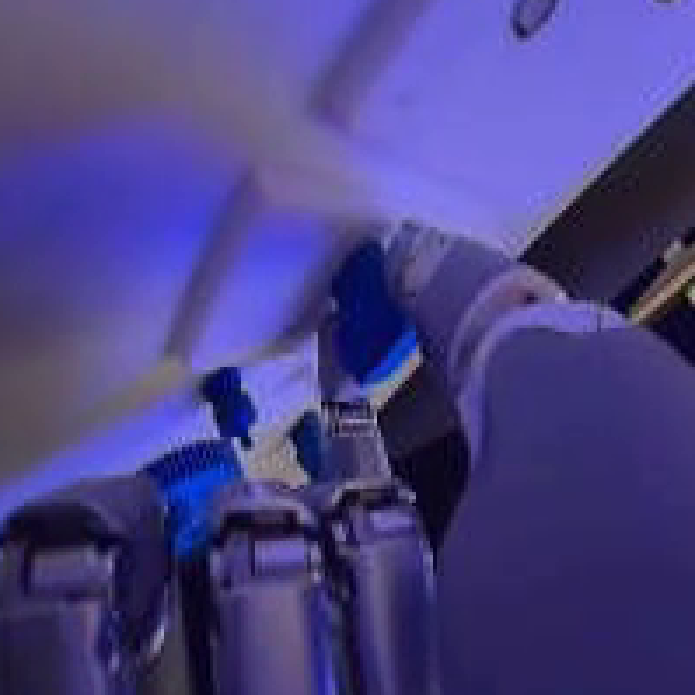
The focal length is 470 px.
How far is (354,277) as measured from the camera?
0.131 meters

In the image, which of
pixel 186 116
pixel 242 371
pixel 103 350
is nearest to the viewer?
pixel 186 116

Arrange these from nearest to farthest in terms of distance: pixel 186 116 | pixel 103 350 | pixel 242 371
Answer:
1. pixel 186 116
2. pixel 103 350
3. pixel 242 371

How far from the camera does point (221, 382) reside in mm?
154

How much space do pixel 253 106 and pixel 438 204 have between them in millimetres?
70

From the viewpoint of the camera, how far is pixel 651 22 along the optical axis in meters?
0.110

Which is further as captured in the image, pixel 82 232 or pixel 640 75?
pixel 640 75

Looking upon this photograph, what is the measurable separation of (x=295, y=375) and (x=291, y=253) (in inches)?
2.89

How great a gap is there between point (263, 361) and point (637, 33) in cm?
14.5

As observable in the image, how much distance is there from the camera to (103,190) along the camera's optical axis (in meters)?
0.081

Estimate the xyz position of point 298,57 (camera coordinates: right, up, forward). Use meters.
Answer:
(-0.010, 0.042, 0.083)

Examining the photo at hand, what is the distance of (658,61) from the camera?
13.0 cm

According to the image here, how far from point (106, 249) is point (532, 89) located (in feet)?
0.347

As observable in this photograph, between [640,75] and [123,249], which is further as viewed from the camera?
[640,75]

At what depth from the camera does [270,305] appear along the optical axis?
133 mm

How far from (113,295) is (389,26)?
71 mm

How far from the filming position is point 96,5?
58 millimetres

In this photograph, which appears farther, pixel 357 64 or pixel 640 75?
pixel 640 75

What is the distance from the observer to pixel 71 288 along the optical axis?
0.091m

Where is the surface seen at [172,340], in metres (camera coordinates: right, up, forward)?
(-0.047, 0.002, 0.125)

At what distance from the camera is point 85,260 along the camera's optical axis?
89 millimetres

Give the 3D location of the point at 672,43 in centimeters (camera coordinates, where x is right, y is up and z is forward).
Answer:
(10.3, 8.8, 12.4)
